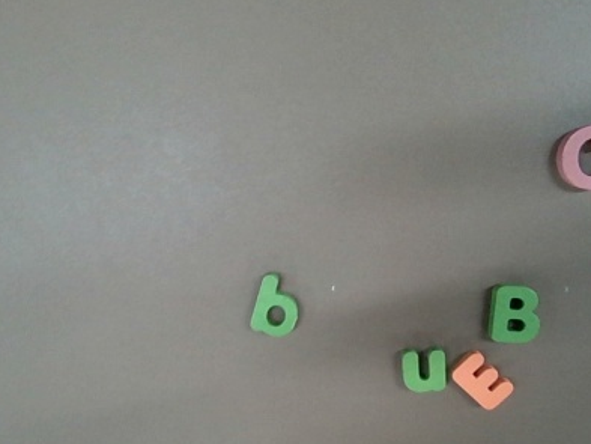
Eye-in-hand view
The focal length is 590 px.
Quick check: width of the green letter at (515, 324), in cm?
Measured across, the green letter at (515, 324) comes to 2.3 centimeters.
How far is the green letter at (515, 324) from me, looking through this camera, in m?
The camera is separated from the green letter at (515, 324) by 0.323 meters.
